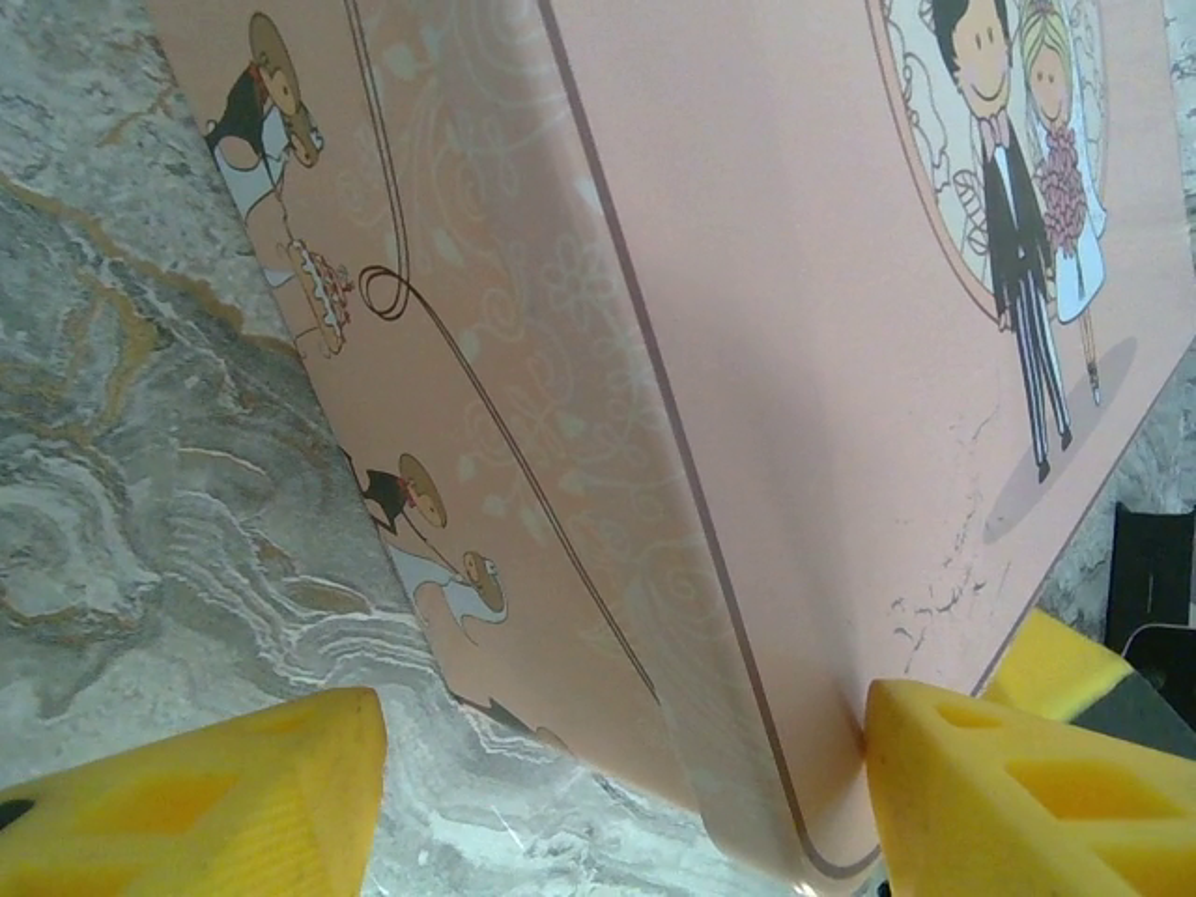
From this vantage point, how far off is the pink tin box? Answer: The depth is 0.078 m.
